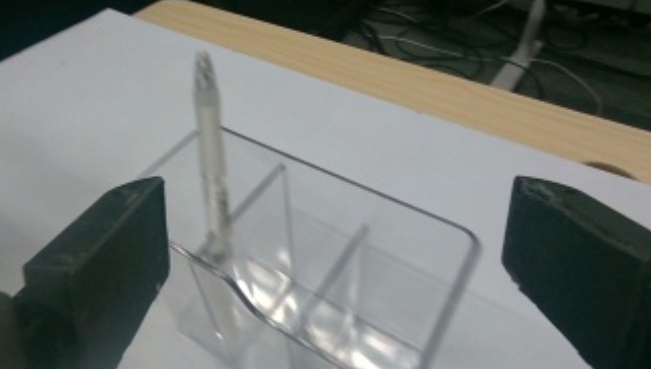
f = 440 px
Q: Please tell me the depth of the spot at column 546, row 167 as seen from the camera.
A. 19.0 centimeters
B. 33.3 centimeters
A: B
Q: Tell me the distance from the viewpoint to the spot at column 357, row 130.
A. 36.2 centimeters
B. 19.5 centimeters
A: A
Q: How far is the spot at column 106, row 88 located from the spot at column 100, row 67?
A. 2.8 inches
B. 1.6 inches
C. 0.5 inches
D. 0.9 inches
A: B
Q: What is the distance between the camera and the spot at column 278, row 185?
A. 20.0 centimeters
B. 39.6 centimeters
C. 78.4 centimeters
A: A
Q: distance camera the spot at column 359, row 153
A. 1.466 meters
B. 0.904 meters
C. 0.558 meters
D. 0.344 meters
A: D
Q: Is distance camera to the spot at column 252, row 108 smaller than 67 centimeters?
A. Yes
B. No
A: A
